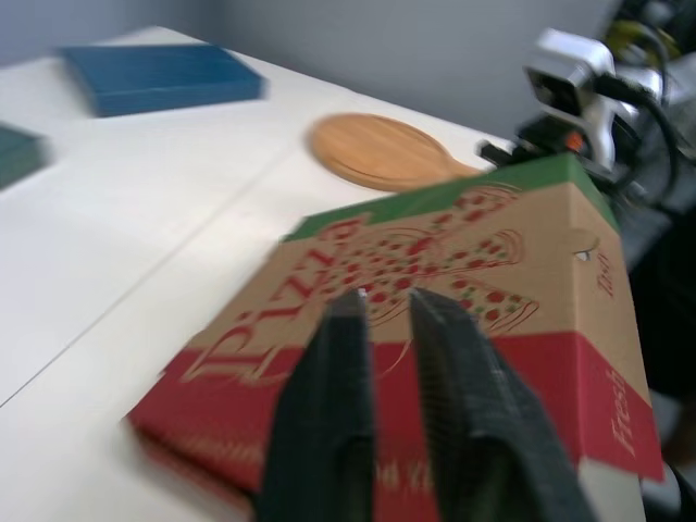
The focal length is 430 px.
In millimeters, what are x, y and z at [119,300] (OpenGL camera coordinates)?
(-175, -31, -323)

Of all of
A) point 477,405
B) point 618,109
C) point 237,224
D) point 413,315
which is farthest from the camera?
point 237,224

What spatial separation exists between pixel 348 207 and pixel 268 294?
9.4cm

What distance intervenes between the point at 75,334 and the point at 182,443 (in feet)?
0.459

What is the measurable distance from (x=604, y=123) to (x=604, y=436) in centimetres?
23.9

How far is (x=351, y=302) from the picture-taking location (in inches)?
3.55

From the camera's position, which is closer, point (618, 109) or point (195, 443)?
point (195, 443)

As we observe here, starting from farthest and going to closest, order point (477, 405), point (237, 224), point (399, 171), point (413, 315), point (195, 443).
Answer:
point (399, 171)
point (237, 224)
point (195, 443)
point (413, 315)
point (477, 405)

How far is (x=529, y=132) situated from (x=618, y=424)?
9.59 inches

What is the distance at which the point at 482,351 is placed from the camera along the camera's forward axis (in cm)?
7.1

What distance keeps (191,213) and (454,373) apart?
0.396 m

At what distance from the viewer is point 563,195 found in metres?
0.216

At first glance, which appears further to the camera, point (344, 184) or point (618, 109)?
point (344, 184)

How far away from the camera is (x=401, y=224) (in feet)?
0.859

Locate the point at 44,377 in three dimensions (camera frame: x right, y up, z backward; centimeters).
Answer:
(-19.2, -7.4, -26.6)

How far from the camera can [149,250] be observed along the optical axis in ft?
1.215

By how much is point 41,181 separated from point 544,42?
453mm

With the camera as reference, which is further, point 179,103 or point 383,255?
point 179,103

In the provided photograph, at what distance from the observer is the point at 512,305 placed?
0.166m

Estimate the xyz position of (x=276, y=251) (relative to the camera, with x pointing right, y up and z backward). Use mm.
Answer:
(-53, 6, -310)

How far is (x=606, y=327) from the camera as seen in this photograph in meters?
0.164

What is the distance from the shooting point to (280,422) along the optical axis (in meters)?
0.065

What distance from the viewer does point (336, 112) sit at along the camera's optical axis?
67.1 centimetres
